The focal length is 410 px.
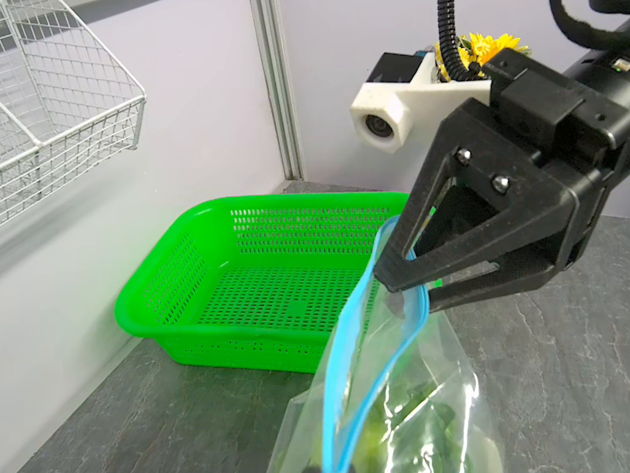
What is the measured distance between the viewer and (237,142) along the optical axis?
78.3 cm

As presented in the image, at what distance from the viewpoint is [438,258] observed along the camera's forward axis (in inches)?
6.48

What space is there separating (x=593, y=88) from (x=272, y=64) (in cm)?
72.1

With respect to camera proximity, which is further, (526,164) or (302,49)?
(302,49)

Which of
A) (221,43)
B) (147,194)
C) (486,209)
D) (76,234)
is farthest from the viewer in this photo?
(221,43)

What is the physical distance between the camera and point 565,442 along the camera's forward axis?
0.38 metres

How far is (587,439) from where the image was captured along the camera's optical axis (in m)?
0.38

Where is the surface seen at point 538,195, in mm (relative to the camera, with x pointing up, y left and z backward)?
(14, -84, -155)

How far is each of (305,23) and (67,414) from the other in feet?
2.24

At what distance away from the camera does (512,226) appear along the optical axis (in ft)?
0.51

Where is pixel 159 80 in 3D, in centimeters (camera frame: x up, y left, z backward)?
(20.8, 22.4, -60.7)

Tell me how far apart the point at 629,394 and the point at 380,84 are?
1.310 ft

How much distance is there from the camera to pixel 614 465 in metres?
0.36

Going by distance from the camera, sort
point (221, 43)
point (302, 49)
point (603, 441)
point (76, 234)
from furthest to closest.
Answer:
point (302, 49)
point (221, 43)
point (76, 234)
point (603, 441)

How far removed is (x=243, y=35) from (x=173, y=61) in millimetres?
181

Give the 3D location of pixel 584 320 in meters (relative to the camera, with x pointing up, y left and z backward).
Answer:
(-0.094, -0.320, -0.484)

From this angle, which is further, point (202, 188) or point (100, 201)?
point (202, 188)

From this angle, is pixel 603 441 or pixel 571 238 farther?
pixel 603 441

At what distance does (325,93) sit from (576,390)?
2.021 feet

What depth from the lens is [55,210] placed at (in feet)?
1.65

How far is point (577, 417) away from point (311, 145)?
2.135 feet

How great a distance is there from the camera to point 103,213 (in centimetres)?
55.6

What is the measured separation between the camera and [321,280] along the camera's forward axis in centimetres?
60.7
